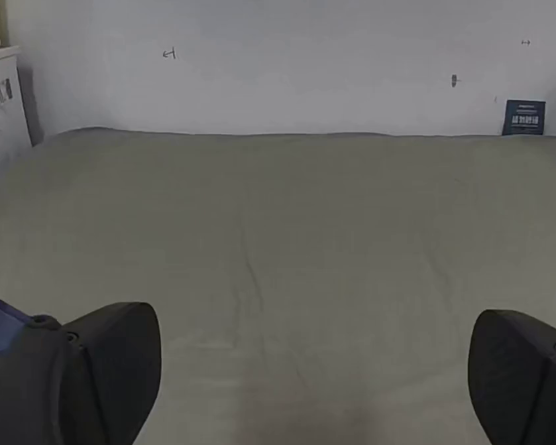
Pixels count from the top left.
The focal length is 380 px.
Which of the spot at (552, 300) and the spot at (266, 24) is at the greater distance from the camera?
The spot at (266, 24) is the more distant one.

Estimate the real-world distance between the spot at (188, 416) and the spot at (329, 148). Report lengths in mm. Roughly is fine.
roughly 834mm

How far apart, point to point, are the spot at (141, 323) and the spot at (124, 357) (mm)? Roughly is fine.
About 14mm.

Report the depth difference of the spot at (312, 225) with respect to the spot at (188, 416). Report lengths in mm. Roughly is fine.
by 322mm

What's the front-to-back distance from the spot at (141, 323) to the spot at (329, 148), relative to the camera (mm)? Roughly is fine.
About 959mm.

How far away from the viewer does the spot at (124, 357) sit (mm)? Roughly is fine.
About 90mm.

